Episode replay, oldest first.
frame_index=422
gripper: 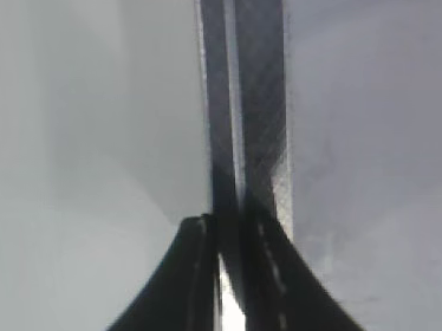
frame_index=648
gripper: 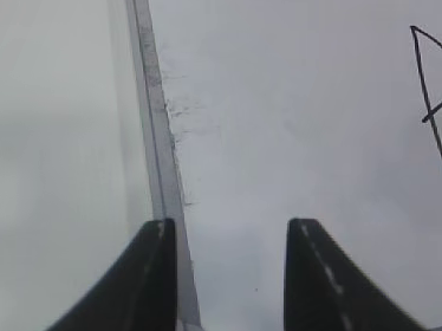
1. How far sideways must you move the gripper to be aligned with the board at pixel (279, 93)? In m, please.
0.036 m right
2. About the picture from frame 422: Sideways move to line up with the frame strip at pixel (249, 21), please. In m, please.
0.003 m right
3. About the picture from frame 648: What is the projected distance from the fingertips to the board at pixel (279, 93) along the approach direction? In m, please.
0.274 m
